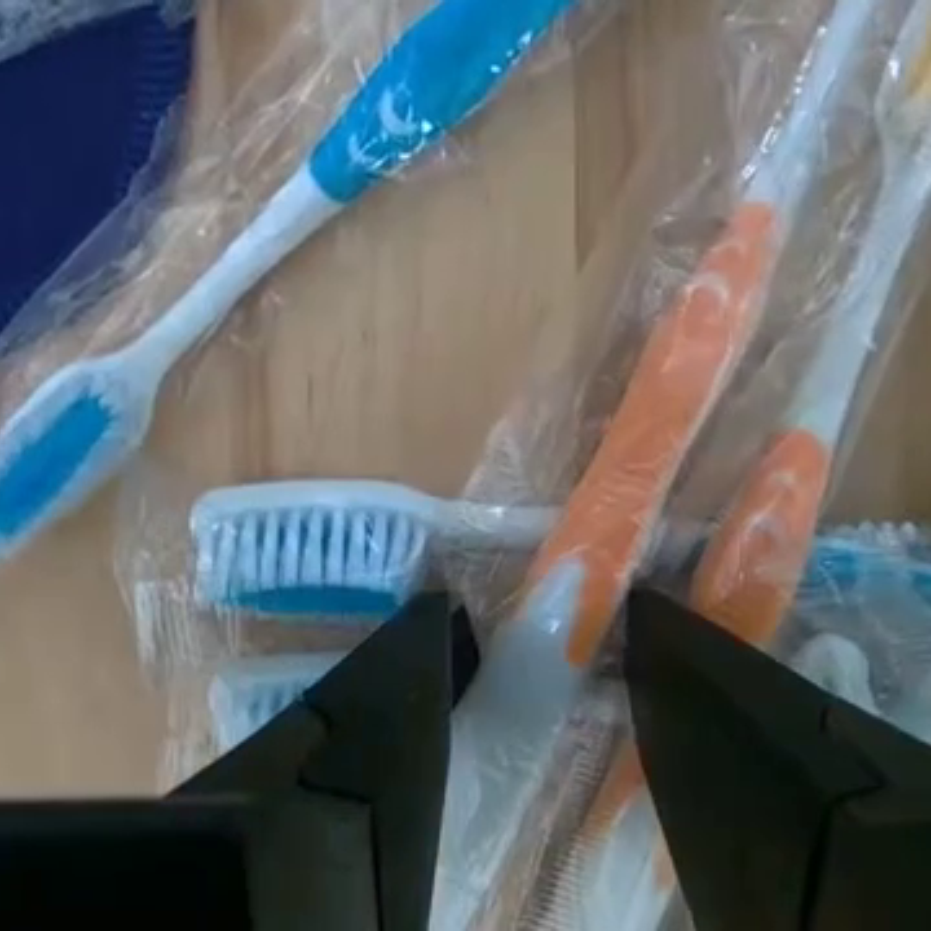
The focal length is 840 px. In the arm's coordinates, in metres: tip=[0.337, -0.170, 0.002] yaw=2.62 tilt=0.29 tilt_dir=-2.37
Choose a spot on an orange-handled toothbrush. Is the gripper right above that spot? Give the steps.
Orange-handled toothbrush: at (652, 440)
Where the gripper would land: (529, 620)
Gap right in the image ≈ 0.014 m
Gap up in the image ≈ 0.024 m
Image right, in the arm's axes = (cos(yaw), sin(yaw)) = (cos(2.62), sin(2.62)) = (-0.867, 0.498)
Image up, in the arm's axes = (-sin(yaw), cos(yaw)) = (-0.498, -0.867)
Move = gap right × image right + gap up × image up = 0.014 × (-0.867, 0.498) + 0.024 × (-0.498, -0.867) = (-0.024, -0.014) m
Target = tip + move = (0.337, -0.170) + (-0.024, -0.014) = (0.313, -0.184) m
Distance to move = √((-0.024)² + (-0.014)²) = 0.028 m
Lined up (within 0.02 m)? 0.028 ≥ 0.02, so no
